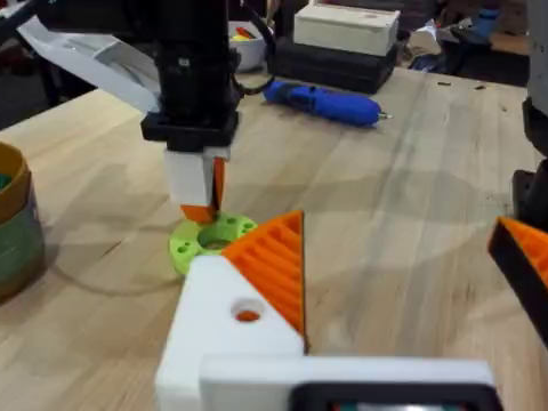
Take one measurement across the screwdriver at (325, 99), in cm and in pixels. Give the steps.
Physical size ≈ 4.5 cm
Endpoints: (321, 116), (328, 89)
Apparent size = √((328 − 321)² + (116 − 89)²) = 28 px
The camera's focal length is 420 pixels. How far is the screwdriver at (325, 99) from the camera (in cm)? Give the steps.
Distance = focal length × physical size / apparent size = 420 × 4.5 / 28 = 67.5 cm
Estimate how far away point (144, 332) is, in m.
0.34
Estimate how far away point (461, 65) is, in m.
1.56
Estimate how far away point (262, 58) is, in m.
0.84
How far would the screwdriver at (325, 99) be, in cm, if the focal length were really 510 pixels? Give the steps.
Distance = focal length × physical size / apparent size = 510 × 4.5 / 28 = 82.0 cm
